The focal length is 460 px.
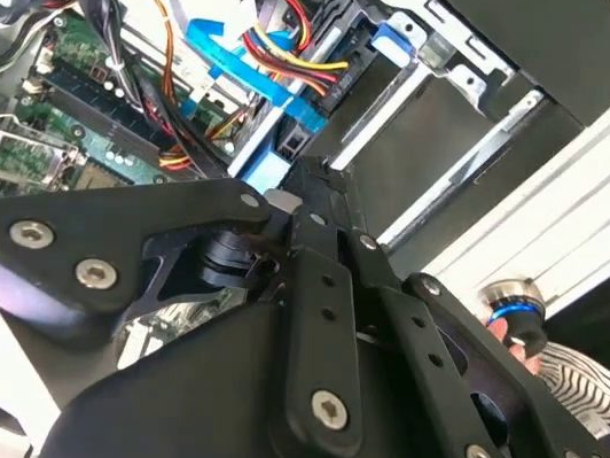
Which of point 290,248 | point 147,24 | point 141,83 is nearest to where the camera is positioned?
point 290,248

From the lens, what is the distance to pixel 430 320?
0.098m

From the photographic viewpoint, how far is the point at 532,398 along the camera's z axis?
9.4cm

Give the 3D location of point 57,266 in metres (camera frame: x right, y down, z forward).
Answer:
(-0.037, 0.006, 0.066)

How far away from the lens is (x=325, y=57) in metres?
0.198

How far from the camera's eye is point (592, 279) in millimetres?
466

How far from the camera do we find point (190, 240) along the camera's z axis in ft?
0.317

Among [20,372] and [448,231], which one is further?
[448,231]

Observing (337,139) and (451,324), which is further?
(337,139)

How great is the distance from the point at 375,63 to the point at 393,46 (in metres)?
0.016

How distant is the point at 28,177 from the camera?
37.4 cm

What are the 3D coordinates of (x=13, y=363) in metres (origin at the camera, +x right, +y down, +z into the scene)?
(-0.042, 0.019, 0.064)

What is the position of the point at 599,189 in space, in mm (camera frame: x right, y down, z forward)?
(259, -35, 408)

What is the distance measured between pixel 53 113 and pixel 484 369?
363mm

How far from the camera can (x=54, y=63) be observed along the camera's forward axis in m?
0.320

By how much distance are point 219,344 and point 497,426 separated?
6.5cm

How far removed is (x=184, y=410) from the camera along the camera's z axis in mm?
61

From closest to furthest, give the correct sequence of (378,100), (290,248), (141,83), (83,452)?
(83,452), (290,248), (378,100), (141,83)

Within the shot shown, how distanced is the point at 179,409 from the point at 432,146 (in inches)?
9.41

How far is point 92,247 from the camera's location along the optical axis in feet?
0.239

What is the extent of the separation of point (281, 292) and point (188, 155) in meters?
0.217

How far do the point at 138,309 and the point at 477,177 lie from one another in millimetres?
160

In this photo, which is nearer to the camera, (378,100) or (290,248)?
(290,248)
